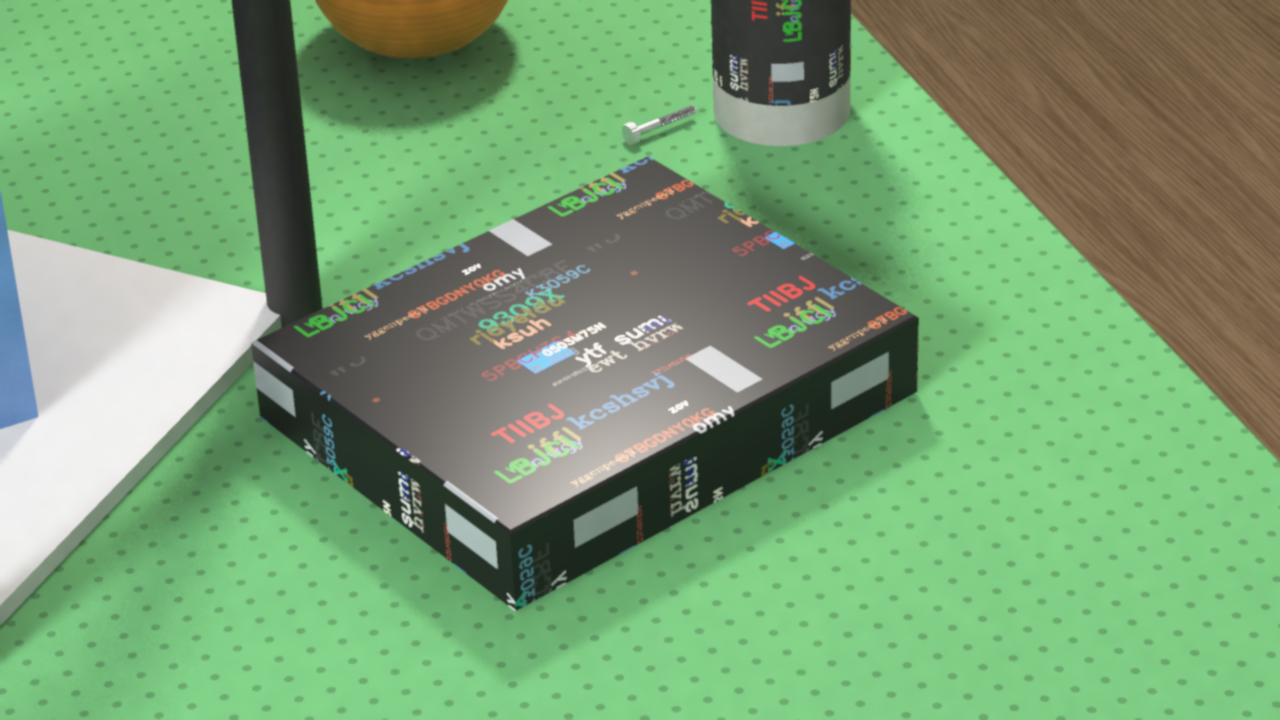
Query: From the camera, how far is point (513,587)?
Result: About 886 millimetres.
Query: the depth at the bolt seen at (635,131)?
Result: About 1079 millimetres.
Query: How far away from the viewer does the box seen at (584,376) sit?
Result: About 931 millimetres.
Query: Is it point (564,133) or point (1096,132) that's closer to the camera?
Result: Point (564,133).
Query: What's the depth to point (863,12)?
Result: About 2399 millimetres.
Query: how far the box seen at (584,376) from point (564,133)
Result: About 178 millimetres.
